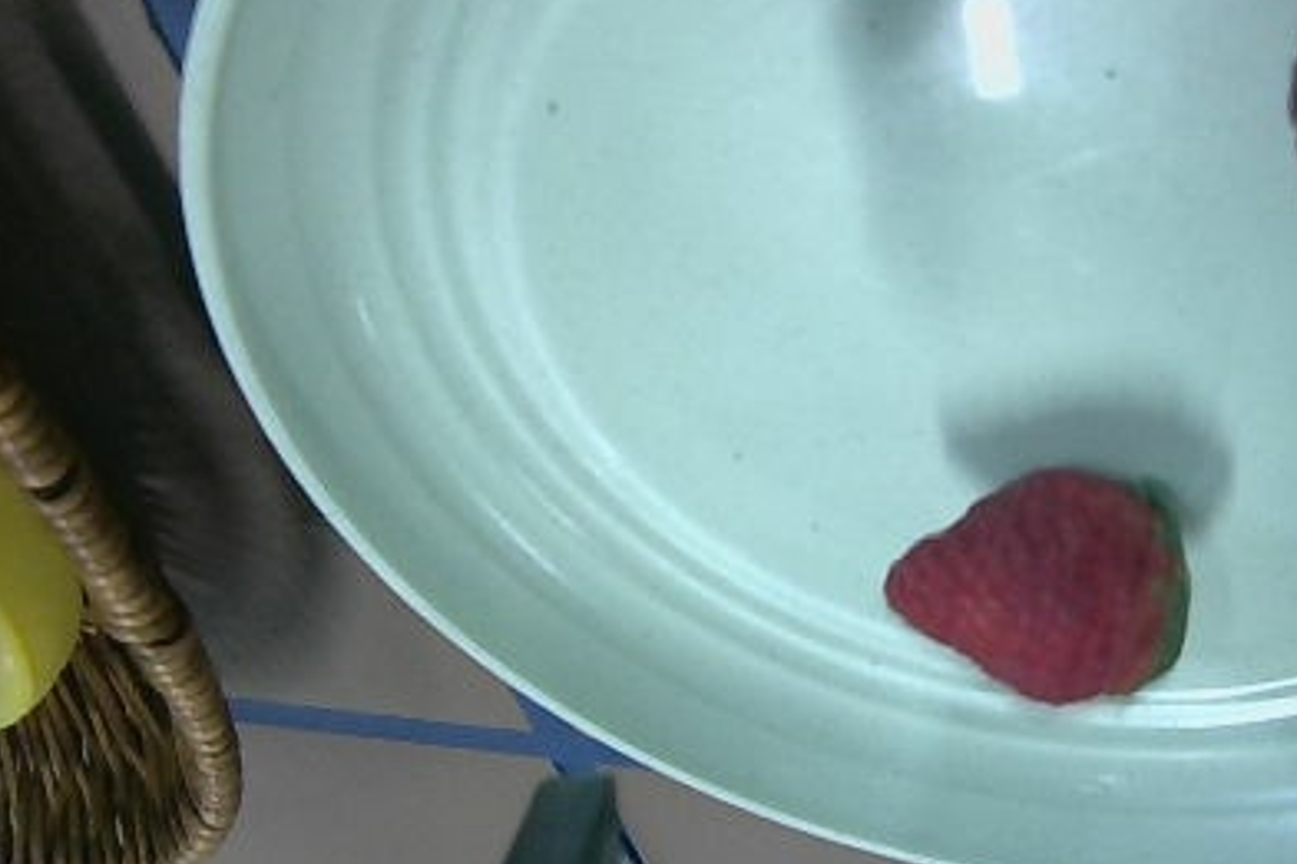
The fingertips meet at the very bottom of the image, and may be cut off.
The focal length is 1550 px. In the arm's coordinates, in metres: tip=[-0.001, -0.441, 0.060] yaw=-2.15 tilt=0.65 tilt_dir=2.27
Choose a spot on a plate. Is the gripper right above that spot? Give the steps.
Plate: at (736, 137)
Going straight down, the gripper lands at: (1049, 431)
Gap right in the image ≈ -0.037 m
Gap up in the image ≈ 0.042 m
Image right, in the arm's axes = (cos(yaw), sin(yaw)) = (cos(-2.15), sin(-2.15)) = (-0.547, -0.837)
Image up, in the arm's axes = (-sin(yaw), cos(yaw)) = (0.837, -0.547)
Move = gap right · image right + gap up · image up = -0.037 · (-0.547, -0.837) + 0.042 · (0.837, -0.547) = (0.055, 0.008) m
Target = tip + move = (-0.001, -0.441) + (0.055, 0.008) = (0.054, -0.433) m
Distance to move = √(0.055² + 0.008²) = 0.056 m
Lined up (within 0.02 m)? 0.056 ≥ 0.02, so no
